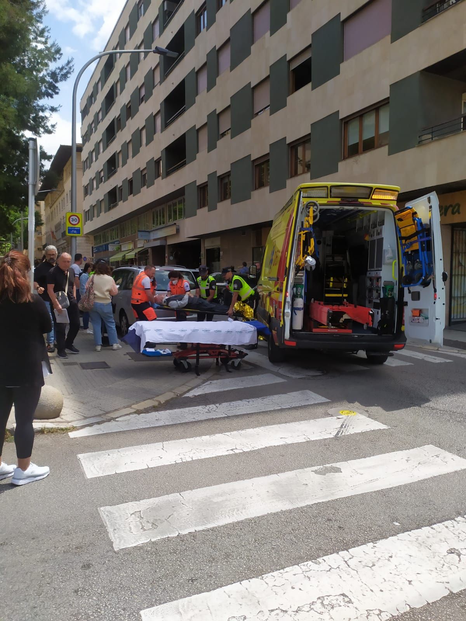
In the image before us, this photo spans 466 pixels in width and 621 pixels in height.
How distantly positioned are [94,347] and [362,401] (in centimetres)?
571

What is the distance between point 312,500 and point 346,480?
1.53 ft

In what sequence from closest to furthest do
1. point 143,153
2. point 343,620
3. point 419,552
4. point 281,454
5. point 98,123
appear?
point 343,620 → point 419,552 → point 281,454 → point 143,153 → point 98,123

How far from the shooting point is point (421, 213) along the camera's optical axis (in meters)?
6.57

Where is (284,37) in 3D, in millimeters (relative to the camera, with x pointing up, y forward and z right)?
(10799, 18234, 2019)

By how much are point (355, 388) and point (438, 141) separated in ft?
27.0

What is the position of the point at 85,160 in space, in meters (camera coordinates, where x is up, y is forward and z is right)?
(18.35, 56.53, -18.06)

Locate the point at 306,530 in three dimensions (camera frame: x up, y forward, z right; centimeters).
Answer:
(-144, 303, 48)

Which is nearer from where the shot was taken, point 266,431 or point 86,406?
point 266,431

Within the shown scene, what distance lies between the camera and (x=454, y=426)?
5.01 metres

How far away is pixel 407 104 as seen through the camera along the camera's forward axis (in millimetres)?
12633

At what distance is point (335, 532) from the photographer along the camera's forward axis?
118 inches

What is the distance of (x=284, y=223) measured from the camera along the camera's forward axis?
25.5 ft

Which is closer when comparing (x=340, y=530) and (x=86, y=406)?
(x=340, y=530)

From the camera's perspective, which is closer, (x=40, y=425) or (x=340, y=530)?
(x=340, y=530)

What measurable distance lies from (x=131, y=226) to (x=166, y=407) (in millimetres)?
37333

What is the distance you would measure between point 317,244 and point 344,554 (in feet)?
22.4

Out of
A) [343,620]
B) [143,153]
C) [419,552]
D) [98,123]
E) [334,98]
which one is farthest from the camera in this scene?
[98,123]

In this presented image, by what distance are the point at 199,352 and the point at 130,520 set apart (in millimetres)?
4300

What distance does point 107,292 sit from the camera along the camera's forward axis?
8.65 m

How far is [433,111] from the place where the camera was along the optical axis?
491 inches

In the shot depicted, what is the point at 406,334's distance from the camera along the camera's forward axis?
22.9 ft

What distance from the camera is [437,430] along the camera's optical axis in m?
4.90
